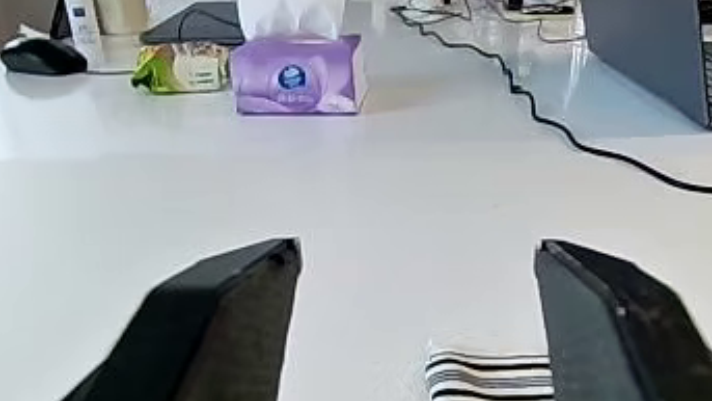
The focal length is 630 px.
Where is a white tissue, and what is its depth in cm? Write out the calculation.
Position in the image: (291, 7)
Endpoints: (239, 7), (343, 7)
Size in the image = 343 − 239 = 104 px
True size ≈ 10.2 cm
Distance = focal length × true size / size in the image = 630 × 10.2 / 104 = 61.8 cm
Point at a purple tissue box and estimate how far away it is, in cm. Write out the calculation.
Position in the image: (281, 75)
Endpoints: (231, 74), (364, 74)
Size in the image = 364 − 231 = 133 px
True size ≈ 12.4 cm
Distance = focal length × true size / size in the image = 630 × 12.4 / 133 = 58.7 cm
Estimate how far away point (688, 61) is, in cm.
54.1
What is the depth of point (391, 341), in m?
0.295
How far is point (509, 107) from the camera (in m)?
0.602
